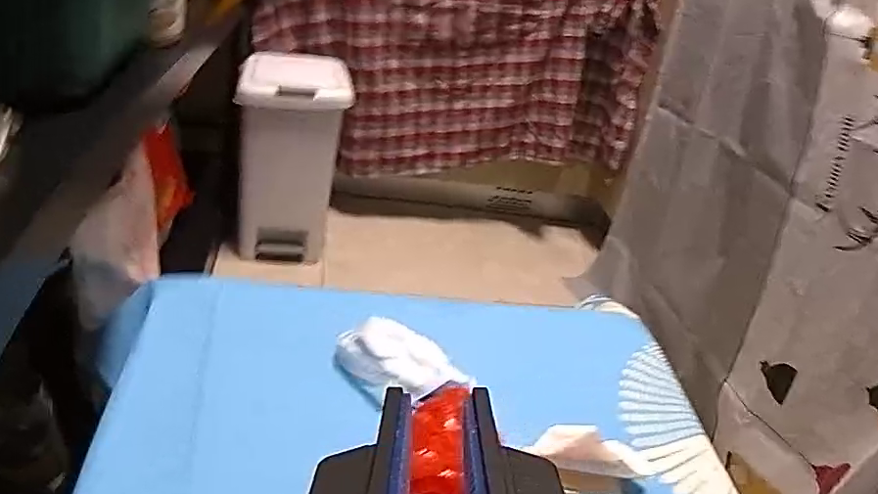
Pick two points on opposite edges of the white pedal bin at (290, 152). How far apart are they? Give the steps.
Physical size ~ 16.4 cm
Opposite edges: (240, 152), (334, 163)
Apparent size = sqrt((334 - 240)**2 + (163 - 152)**2) = 95 px
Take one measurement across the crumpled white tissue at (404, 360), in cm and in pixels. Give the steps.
Physical size ~ 6.1 cm
Opposite edges: (370, 395), (427, 338)
Apparent size = sqrt((427 - 370)**2 + (395 - 338)**2) = 81 px
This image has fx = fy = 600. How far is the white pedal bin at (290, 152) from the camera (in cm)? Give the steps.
Distance = focal length * physical size / apparent size = 600 * 16.4 / 95 = 103.6 cm
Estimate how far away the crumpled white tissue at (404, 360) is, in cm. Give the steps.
Distance = focal length * physical size / apparent size = 600 * 6.1 / 81 = 45.2 cm
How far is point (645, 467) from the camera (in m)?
0.389
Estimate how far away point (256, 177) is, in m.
0.996
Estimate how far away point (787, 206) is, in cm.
70.2
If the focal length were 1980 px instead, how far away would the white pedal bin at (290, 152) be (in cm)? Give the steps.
Distance = focal length * physical size / apparent size = 1980 * 16.4 / 95 = 341.8 cm
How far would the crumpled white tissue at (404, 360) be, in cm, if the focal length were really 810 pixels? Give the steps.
Distance = focal length * physical size / apparent size = 810 * 6.1 / 81 = 61.0 cm
